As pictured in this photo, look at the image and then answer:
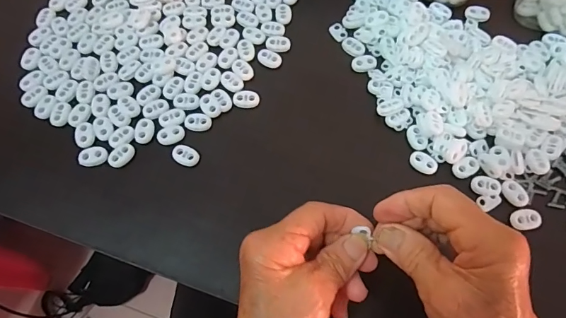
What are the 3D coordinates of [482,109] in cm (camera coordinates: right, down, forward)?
(16.3, -4.0, 32.7)

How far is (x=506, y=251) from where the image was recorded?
19.7 cm

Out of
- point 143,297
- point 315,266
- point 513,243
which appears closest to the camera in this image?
point 513,243

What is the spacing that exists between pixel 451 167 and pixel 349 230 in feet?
0.405

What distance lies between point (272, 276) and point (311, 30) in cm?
25.0

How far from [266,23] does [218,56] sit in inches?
2.24

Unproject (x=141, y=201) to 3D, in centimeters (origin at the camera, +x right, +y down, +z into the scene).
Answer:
(-11.3, 3.3, 31.8)

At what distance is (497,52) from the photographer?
350 millimetres

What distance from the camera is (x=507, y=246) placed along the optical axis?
198 millimetres

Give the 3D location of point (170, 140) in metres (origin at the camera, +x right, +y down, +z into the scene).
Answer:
(-0.093, -0.016, 0.334)

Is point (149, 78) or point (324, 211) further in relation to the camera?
point (149, 78)

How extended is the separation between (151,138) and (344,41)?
195mm

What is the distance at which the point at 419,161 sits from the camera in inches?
12.82

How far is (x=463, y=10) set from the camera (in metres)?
0.389

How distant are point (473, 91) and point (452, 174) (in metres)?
0.073

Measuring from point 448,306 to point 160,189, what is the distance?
0.727 feet

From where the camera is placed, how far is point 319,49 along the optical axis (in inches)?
14.71

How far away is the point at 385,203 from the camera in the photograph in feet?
0.817

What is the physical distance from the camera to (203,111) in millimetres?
344

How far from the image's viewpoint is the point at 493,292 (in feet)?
0.646

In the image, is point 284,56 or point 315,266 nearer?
point 315,266

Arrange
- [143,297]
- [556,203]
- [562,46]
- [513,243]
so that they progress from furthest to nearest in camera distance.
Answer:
[143,297] > [562,46] > [556,203] > [513,243]

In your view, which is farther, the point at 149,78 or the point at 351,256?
the point at 149,78
